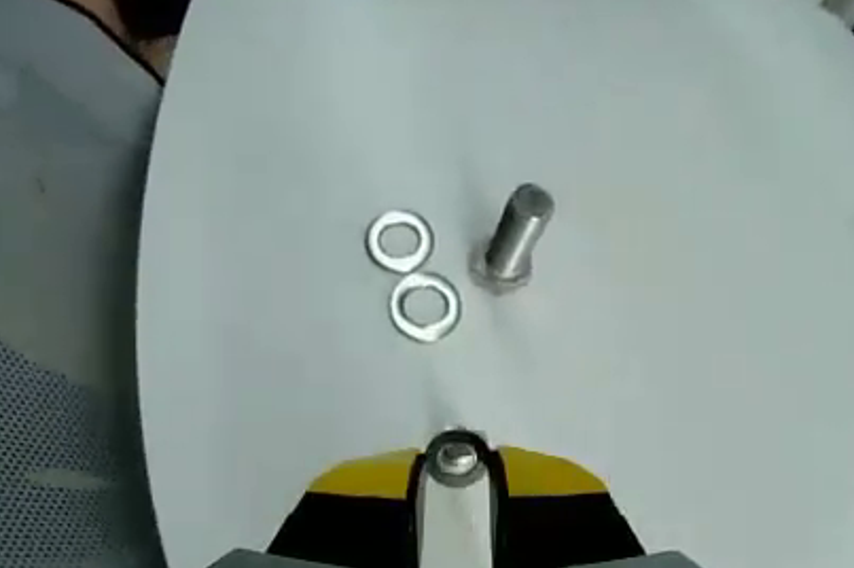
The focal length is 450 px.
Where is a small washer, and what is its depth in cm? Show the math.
Pixel: (395, 219)
Edges: (367, 241), (431, 241)
Apparent span = 431 - 367 = 64 px
Physical span ~ 3.4 cm
Distance = focal length * physical span / apparent span = 450 * 3.4 / 64 = 23.9 cm
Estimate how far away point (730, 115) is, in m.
0.332
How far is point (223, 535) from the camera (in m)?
0.163
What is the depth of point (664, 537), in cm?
17.9
